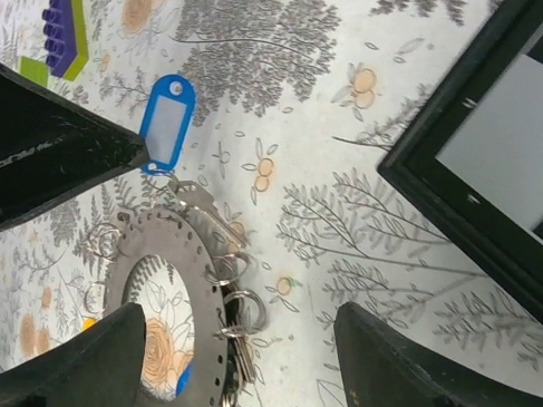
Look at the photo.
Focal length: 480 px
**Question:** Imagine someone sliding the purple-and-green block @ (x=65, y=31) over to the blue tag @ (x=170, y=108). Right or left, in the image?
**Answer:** Right

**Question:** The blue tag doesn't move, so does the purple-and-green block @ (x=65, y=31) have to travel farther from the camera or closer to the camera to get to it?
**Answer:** Closer

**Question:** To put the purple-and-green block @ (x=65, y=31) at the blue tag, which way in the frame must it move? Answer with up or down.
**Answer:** Down

